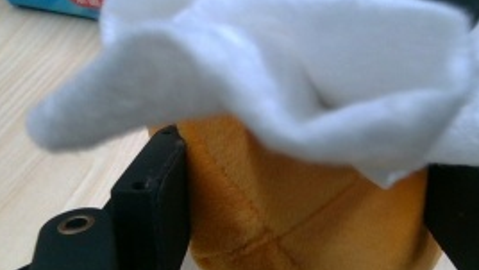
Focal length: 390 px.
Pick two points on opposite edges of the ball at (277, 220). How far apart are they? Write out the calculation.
Real size ≈ 6.3 cm
Opposite edges: (191, 197), (434, 264)
Size in the image = √((434 - 191)² + (264 - 197)²) = 252 px
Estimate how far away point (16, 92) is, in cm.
23.7
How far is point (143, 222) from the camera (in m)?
0.07
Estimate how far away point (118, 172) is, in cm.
20.3
